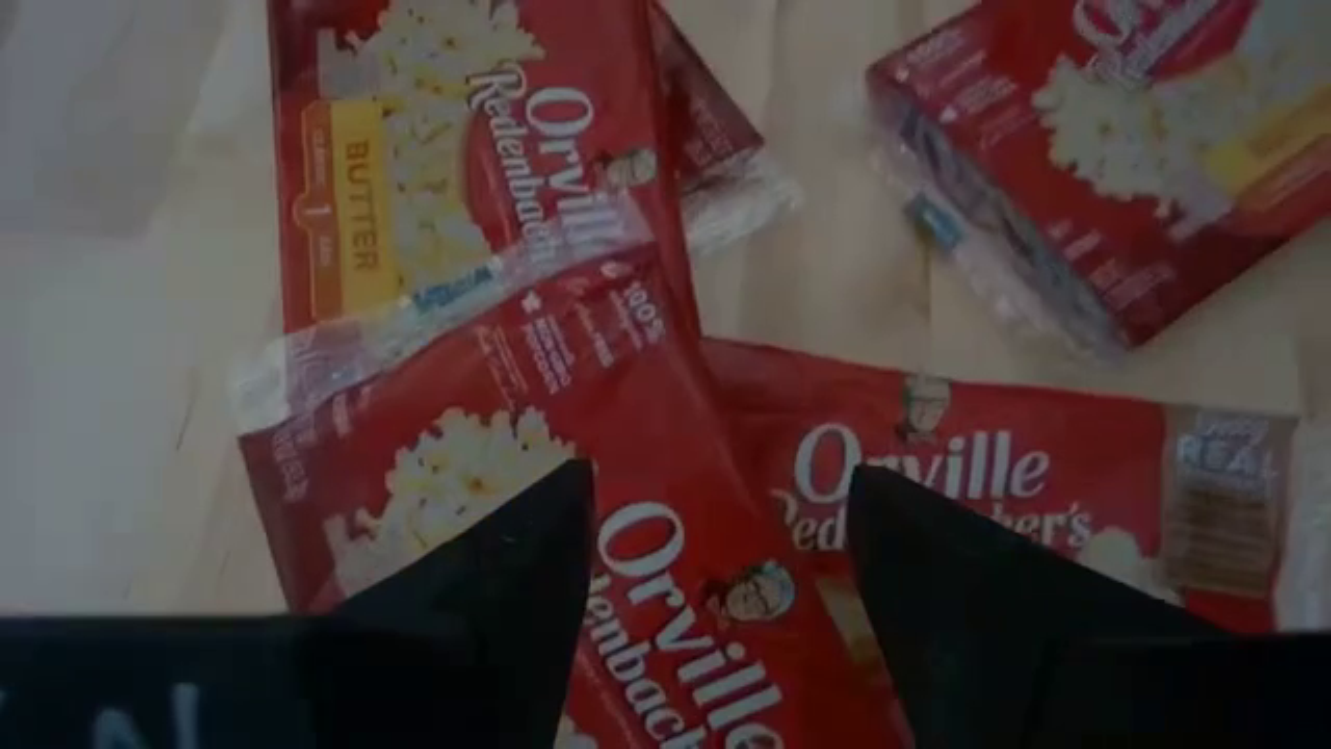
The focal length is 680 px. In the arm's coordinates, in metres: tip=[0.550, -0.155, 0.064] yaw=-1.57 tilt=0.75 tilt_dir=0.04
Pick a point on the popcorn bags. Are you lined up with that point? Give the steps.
Popcorn bags: pixel (687, 562)
Spot straight below the gripper: (727, 531)
Offset right in the picture ≈ -0.008 m
Offset up in the picture ≈ -0.005 m
Picture right, in the arm's axes = (cos(yaw), sin(yaw)) = (cos(-1.57), sin(-1.57)) = (0.001, -1.000)
Picture up, in the arm's axes = (-sin(yaw), cos(yaw)) = (1.000, 0.001)
Move = offset right × picture right + offset up × picture up = -0.008 × (0.001, -1.000) + (-0.005) × (1.000, 0.001) = (-0.005, 0.008) m
New position = tip + move = (0.550, -0.155) + (-0.005, 0.008) = (0.545, -0.147) m
Length of the move = √((-0.005)² + 0.008²) = 0.009 m
Lined up (within 0.02 m)? 0.009 < 0.02, so yes
